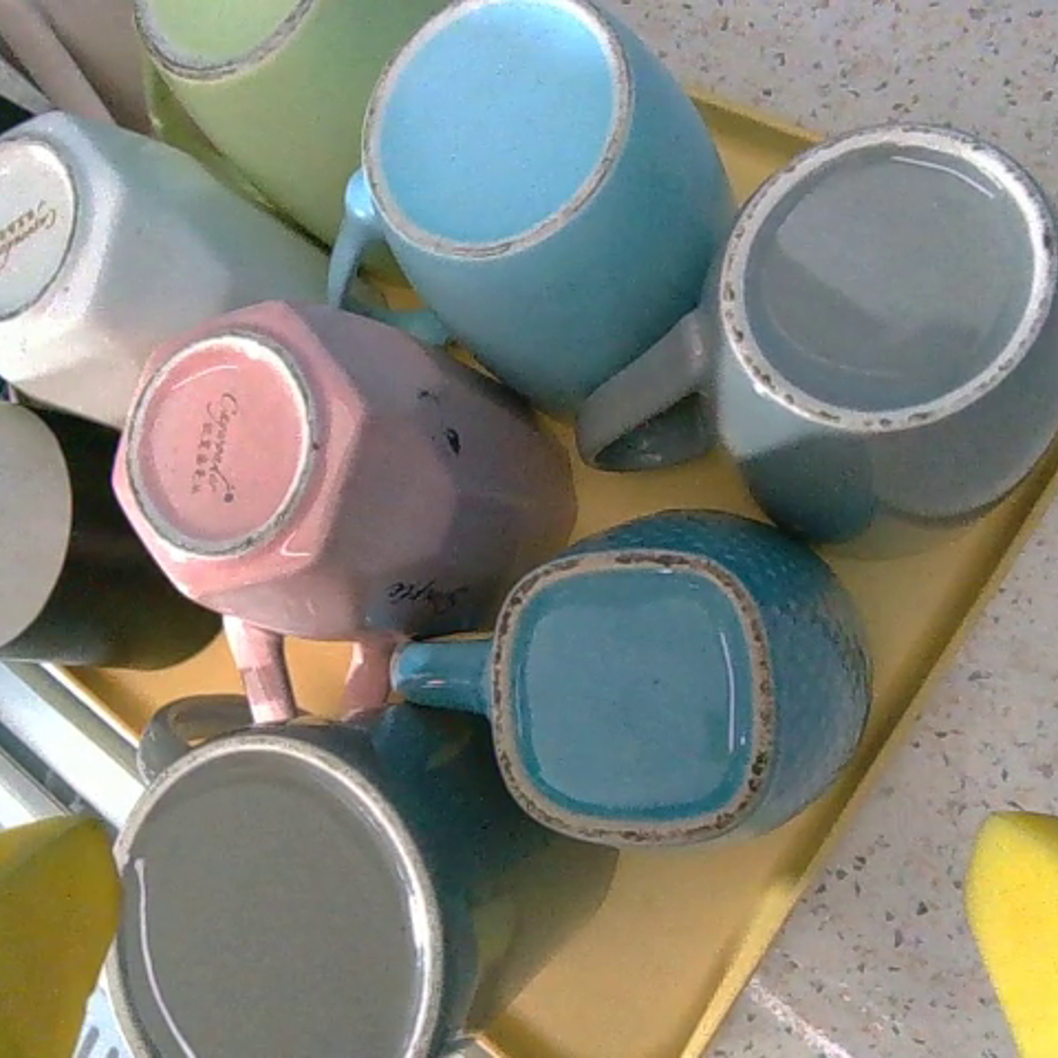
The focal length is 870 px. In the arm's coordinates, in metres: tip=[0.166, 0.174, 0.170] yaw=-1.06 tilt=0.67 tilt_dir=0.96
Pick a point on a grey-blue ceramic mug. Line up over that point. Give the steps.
Grey-blue ceramic mug: at (882, 347)
Spot straight below the gripper: (646, 785)
Error right in the picture ≈ 0.042 m
Error up in the picture ≈ 0.071 m
Picture right, in the arm's axes = (cos(yaw), sin(yaw)) = (cos(-1.06), sin(-1.06)) = (0.489, -0.872)
Picture up, in the arm's axes = (-sin(yaw), cos(yaw)) = (0.872, 0.489)
Move = error right × picture right + error up × picture up = 0.042 × (0.489, -0.872) + 0.071 × (0.872, 0.489) = (0.082, -0.002) m
Target = tip + move = (0.166, 0.174) + (0.082, -0.002) = (0.248, 0.172) m
Length of the move = √(0.082² + (-0.002)²) = 0.082 m
Already lined up (within 0.02 m)? 0.082 ≥ 0.02, so no
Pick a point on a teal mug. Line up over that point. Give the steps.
Teal mug: at (671, 673)
Spot straight below the gripper: (646, 785)
Error right in the picture ≈ 0.005 m
Error up in the picture ≈ 0.018 m
Picture right, in the arm's axes = (cos(yaw), sin(yaw)) = (cos(-1.06), sin(-1.06)) = (0.489, -0.872)
Picture up, in the arm's axes = (-sin(yaw), cos(yaw)) = (0.872, 0.489)
Move = error right × picture right + error up × picture up = 0.005 × (0.489, -0.872) + 0.018 × (0.872, 0.489) = (0.018, 0.004) m
Target = tip + move = (0.166, 0.174) + (0.018, 0.004) = (0.184, 0.178) m
Length of the move = √(0.018² + 0.004²) = 0.018 m
Already lined up (within 0.02 m)? 0.018 < 0.02, so yes
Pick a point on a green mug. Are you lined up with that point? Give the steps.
Green mug: at (274, 78)
Spot straight below the gripper: (646, 785)
Error right in the picture ≈ -0.081 m
Error up in the picture ≈ 0.152 m
Picture right, in the arm's axes = (cos(yaw), sin(yaw)) = (cos(-1.06), sin(-1.06)) = (0.489, -0.872)
Picture up, in the arm's axes = (-sin(yaw), cos(yaw)) = (0.872, 0.489)
Move = error right × picture right + error up × picture up = -0.081 × (0.489, -0.872) + 0.152 × (0.872, 0.489) = (0.093, 0.145) m
Target = tip + move = (0.166, 0.174) + (0.093, 0.145) = (0.259, 0.319) m
Length of the move = √(0.093² + 0.145²) = 0.172 m
Lined up (within 0.02 m)? 0.172 ≥ 0.02, so no
